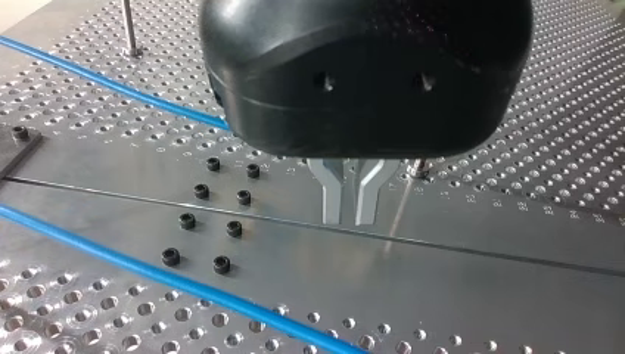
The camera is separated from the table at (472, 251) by 30.4 cm.
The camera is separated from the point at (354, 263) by 28.4 cm.
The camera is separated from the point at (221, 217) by 30.0 cm.
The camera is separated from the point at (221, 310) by 24.8 cm.
